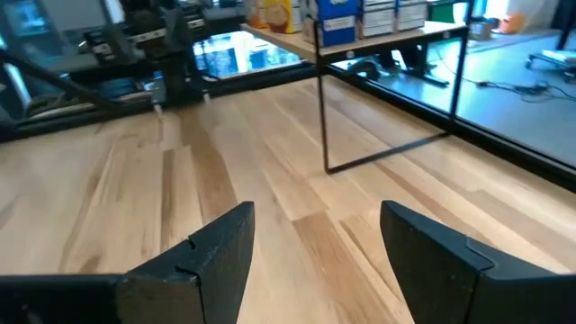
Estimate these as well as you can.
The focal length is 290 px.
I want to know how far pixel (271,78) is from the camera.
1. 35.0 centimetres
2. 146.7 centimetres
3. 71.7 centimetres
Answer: 3. 71.7 centimetres
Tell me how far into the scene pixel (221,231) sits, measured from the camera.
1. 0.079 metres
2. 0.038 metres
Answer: 1. 0.079 metres
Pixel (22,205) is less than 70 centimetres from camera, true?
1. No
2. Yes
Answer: 2. Yes
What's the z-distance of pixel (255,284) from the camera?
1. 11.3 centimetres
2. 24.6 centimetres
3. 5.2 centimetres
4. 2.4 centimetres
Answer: 2. 24.6 centimetres
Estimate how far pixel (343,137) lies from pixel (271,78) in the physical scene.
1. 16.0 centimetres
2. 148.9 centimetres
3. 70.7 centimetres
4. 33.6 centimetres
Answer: 4. 33.6 centimetres
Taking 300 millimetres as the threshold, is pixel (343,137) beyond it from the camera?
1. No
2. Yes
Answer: 2. Yes
